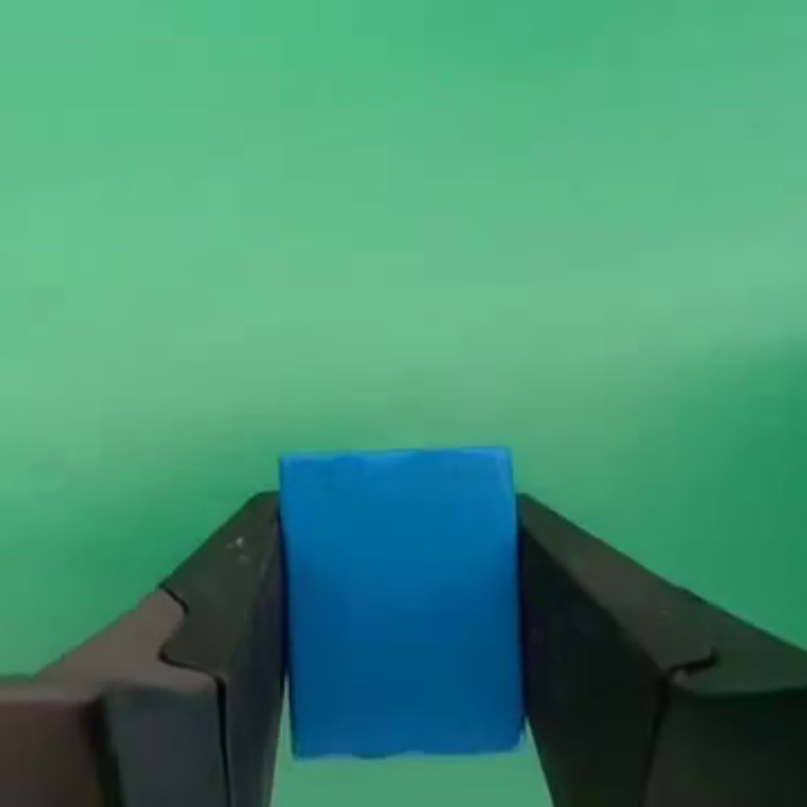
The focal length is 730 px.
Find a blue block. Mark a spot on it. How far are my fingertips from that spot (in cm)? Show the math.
Where the fingertips would meet: pixel (389, 537), depth ≈ 11.0 cm
Blue block: pixel (397, 516), depth ≈ 9.3 cm
Ahead = object depth − fingertip depth = 9.3 − 11.0 = -1.7 cm
Right of the fingertips ≈ 0.0 cm
Down from the fingertips ≈ -0.6 cm
Distance = √(ahead² + right² + down²) = √((-1.7)² + 0.0² + (-0.6)²) = 1.8 cm
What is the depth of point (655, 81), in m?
0.163
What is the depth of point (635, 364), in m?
0.158
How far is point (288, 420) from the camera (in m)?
0.150
